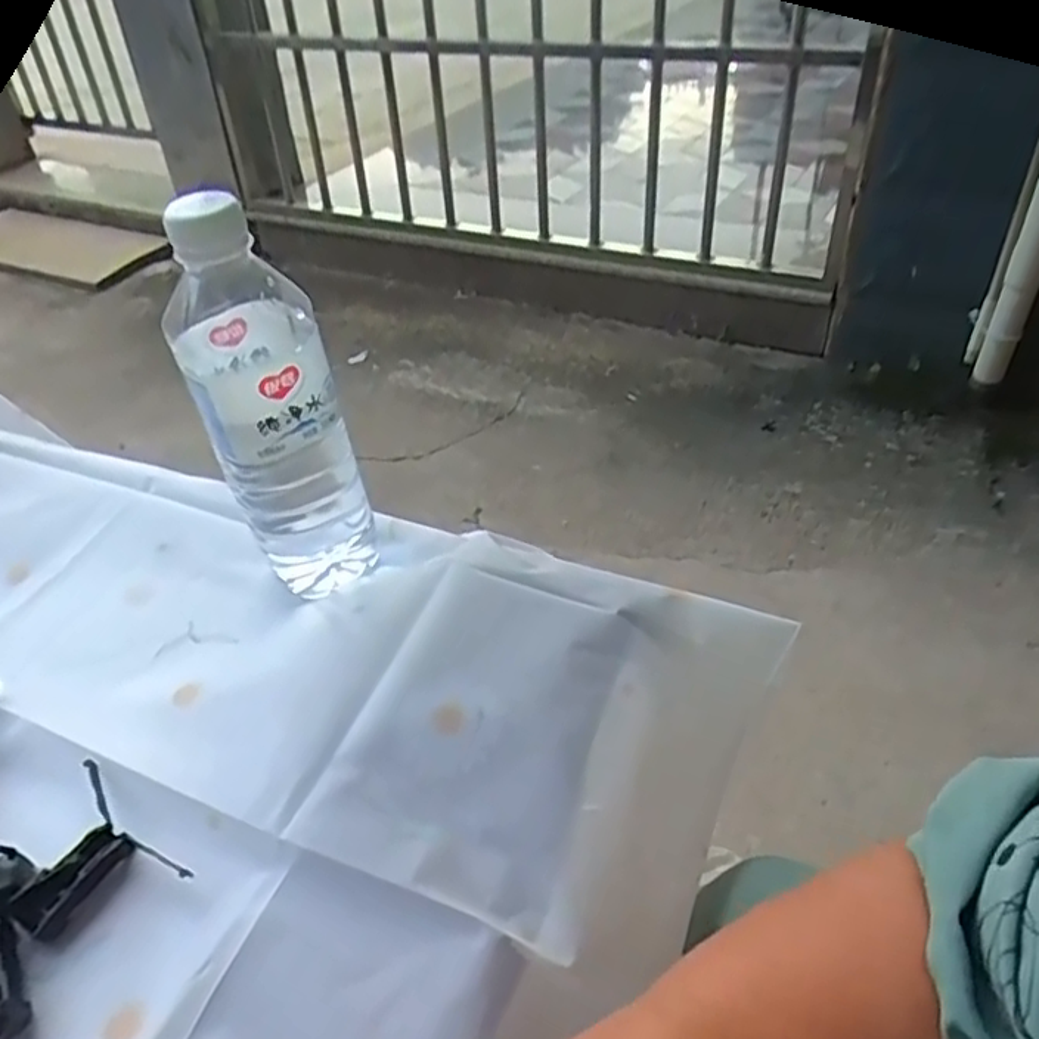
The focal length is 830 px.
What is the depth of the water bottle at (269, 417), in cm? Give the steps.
Endpoints: (184, 194), (349, 582)
Real span ≈ 21.2 cm
Span in the image = √((349 − 184)² + (582 − 194)²) = 422 px
Distance = focal length × real span ÷ span in the image = 830 × 21.2 ÷ 422 = 41.7 cm
